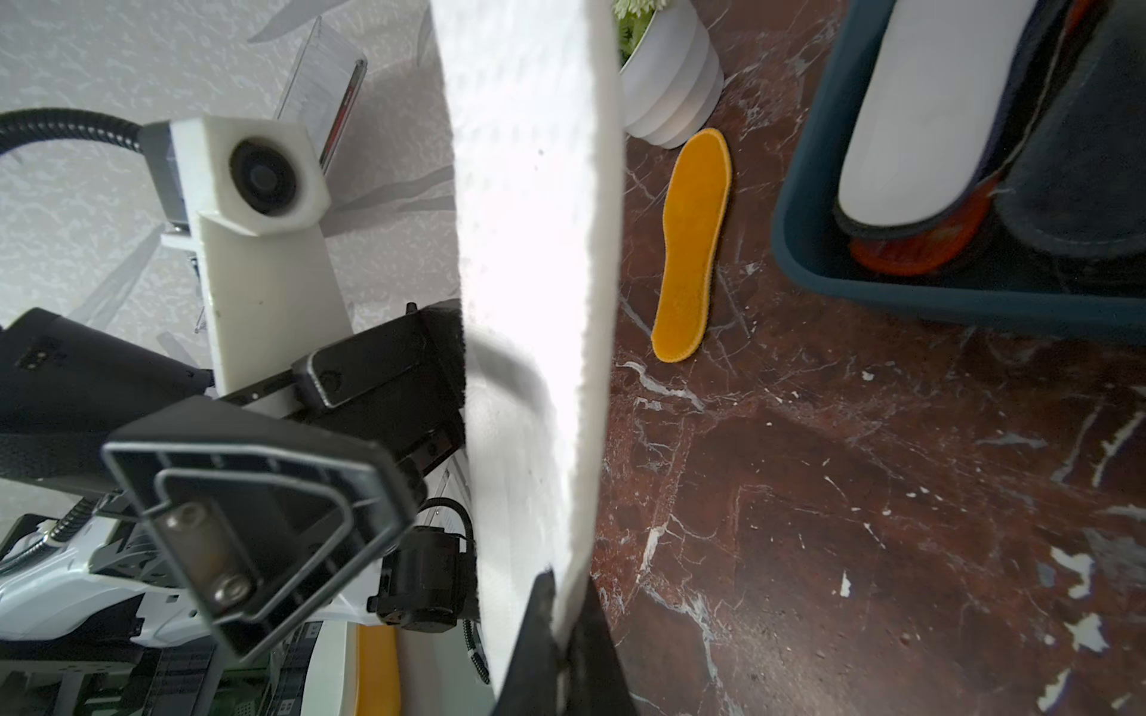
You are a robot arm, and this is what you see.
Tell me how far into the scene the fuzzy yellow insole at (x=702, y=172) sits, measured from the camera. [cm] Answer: about 40.7 cm
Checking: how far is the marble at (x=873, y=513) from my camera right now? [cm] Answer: about 22.2 cm
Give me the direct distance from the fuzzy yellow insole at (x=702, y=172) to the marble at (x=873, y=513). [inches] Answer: about 12.5 in
